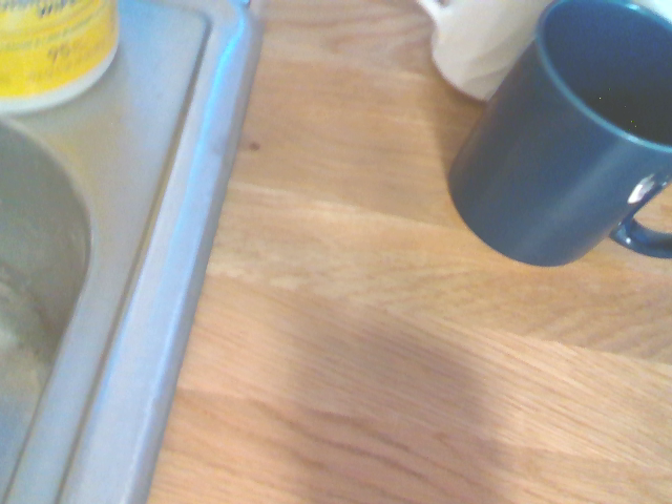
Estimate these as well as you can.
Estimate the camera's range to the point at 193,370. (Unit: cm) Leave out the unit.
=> 23.7
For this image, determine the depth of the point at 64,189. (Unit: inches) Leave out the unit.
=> 10.6
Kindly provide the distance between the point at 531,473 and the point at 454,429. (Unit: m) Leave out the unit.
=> 0.034
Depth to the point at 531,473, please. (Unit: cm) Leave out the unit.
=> 25.0
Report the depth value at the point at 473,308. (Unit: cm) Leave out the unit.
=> 28.1
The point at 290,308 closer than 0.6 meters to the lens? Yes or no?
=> yes
